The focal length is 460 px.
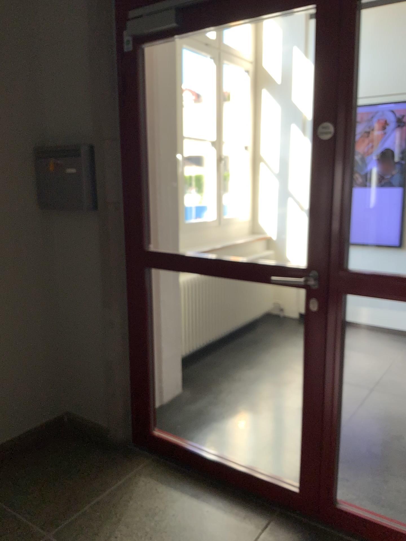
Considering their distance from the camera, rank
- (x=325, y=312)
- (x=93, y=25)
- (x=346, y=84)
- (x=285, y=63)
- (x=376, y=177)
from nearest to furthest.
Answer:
(x=346, y=84) < (x=325, y=312) < (x=93, y=25) < (x=376, y=177) < (x=285, y=63)

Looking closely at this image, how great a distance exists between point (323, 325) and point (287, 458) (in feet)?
3.11

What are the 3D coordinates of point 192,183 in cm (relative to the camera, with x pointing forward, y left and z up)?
(403, 10, 75)

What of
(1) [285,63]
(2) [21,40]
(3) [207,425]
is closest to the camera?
(2) [21,40]

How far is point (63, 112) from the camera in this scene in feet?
7.88

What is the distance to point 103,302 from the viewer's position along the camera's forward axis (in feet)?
7.95

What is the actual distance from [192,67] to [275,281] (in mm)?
2691

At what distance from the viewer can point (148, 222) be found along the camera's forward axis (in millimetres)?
2318

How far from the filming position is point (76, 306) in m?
2.60

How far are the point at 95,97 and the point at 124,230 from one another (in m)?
0.66

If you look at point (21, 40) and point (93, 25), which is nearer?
point (93, 25)

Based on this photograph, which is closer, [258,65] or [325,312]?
[325,312]

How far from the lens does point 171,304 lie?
2.94m

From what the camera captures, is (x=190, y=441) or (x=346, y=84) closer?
(x=346, y=84)

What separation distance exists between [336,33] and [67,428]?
239 cm

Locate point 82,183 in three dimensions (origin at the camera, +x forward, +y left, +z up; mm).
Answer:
(2273, 603, 423)

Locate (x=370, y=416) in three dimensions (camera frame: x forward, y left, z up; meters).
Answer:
(2.83, -1.03, -0.91)

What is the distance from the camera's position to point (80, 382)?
2691 millimetres

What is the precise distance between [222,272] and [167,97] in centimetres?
125

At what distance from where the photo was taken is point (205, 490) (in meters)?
2.16

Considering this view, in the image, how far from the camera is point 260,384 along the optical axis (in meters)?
3.29

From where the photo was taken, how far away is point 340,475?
2281mm

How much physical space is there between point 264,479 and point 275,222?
3.11m
